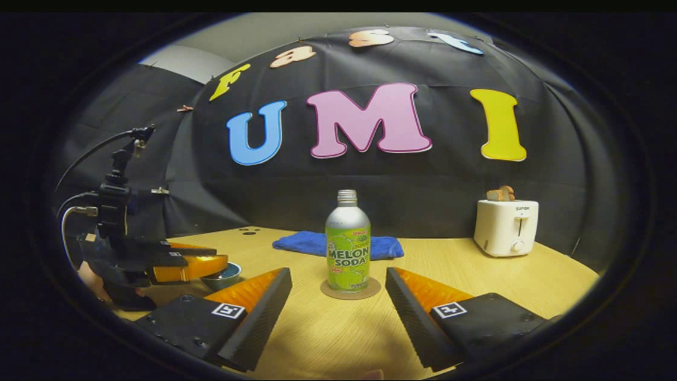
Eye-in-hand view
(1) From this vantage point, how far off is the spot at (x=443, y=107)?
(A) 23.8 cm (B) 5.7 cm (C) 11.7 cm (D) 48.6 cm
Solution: (D) 48.6 cm
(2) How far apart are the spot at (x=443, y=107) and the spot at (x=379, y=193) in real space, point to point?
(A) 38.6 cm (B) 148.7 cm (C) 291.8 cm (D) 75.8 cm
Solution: (A) 38.6 cm
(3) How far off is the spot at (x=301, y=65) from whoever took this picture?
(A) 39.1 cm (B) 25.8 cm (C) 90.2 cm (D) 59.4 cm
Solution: (D) 59.4 cm
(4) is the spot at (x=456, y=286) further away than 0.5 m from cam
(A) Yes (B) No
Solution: (B) No
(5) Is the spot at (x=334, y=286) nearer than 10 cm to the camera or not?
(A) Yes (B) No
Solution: (B) No
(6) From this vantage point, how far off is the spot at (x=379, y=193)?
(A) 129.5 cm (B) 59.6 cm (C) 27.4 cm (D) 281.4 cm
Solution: (B) 59.6 cm
